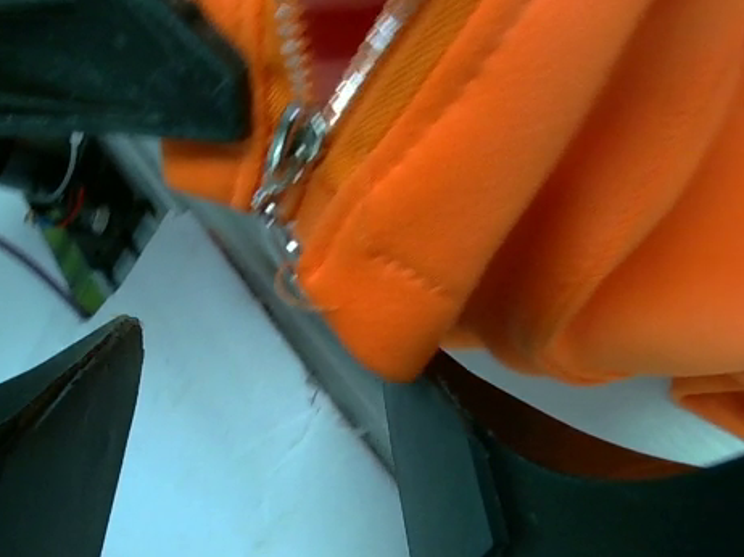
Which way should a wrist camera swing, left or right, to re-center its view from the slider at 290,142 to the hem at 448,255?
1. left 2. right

2.

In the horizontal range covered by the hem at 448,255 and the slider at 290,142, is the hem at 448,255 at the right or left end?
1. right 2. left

1.

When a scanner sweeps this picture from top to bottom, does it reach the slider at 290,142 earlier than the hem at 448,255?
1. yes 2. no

1.

